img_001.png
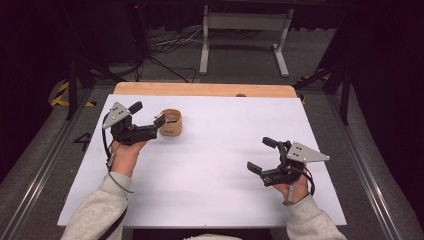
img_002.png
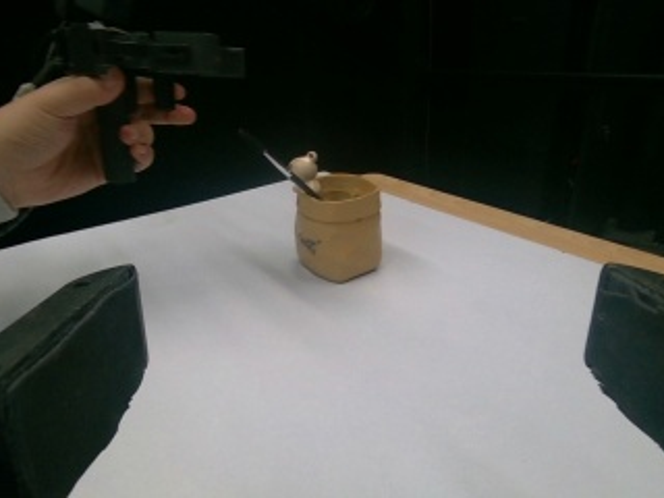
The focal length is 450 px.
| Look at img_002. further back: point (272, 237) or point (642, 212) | Point (642, 212) |
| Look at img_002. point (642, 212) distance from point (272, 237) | 196.5 centimetres |
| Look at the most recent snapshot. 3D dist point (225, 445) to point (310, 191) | 21.5 centimetres |
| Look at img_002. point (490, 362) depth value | 29.6 centimetres |
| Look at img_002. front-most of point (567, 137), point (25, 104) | Point (25, 104) |
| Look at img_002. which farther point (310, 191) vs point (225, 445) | Point (310, 191) |
